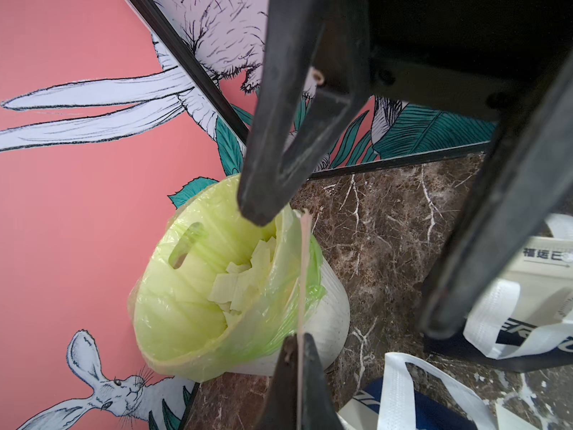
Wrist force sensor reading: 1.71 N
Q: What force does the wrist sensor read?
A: The wrist force sensor reads 1.71 N.
Q: Taking depth into account, what's the distance between the white bin at 332,317 and the point at 39,119?
A: It comes to 23.6 in.
Q: Tell me the distance from the viewpoint to the point at 220,20.
A: I'd estimate 21.1 in.
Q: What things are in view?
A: A lined bin, tote bags, a rabbit mural, a marble floor and gripper jaws
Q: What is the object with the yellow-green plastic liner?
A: It is a trash bin with some crumpled white paper inside.
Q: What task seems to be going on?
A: Putting trash in a bin
